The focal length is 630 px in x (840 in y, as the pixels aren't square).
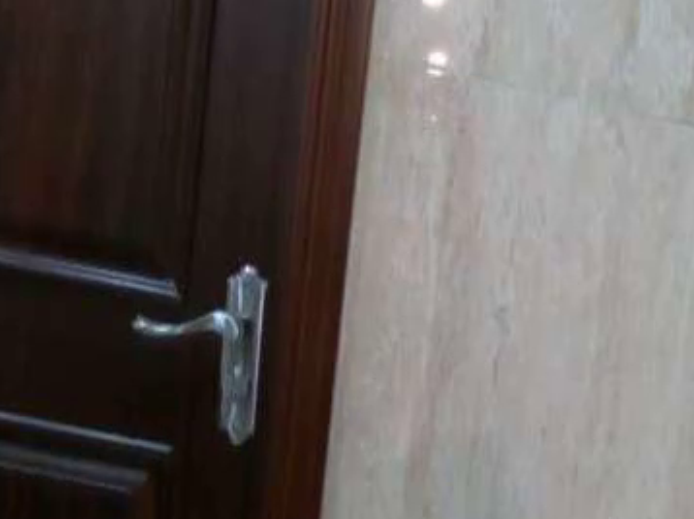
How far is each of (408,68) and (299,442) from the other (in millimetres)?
286

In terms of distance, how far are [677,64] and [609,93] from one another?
6.9cm

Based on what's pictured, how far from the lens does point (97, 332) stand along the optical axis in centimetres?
75.0

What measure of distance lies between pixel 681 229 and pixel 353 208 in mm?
317

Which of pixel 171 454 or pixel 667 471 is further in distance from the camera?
pixel 171 454

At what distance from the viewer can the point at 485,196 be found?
1.966ft

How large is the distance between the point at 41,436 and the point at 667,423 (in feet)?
2.269

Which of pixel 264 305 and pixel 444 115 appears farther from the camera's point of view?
pixel 264 305

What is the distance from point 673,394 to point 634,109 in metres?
0.213

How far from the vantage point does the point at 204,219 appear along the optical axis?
0.735m

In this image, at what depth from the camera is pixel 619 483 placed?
22.88 inches

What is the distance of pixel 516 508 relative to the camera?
1.945ft

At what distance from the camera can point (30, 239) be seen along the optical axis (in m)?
0.761

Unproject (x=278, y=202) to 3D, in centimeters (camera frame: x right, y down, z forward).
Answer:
(-7.3, -4.7, 72.4)

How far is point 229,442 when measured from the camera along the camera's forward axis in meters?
0.730

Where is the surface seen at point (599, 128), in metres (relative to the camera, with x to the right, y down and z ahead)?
(0.245, -0.095, 0.587)

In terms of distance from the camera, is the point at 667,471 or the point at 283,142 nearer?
the point at 667,471

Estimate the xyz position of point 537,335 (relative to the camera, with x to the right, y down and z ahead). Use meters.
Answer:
(0.188, 0.055, 0.592)

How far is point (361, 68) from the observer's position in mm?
592

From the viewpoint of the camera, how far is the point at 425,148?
0.607 metres

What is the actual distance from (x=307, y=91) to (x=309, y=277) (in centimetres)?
13.0
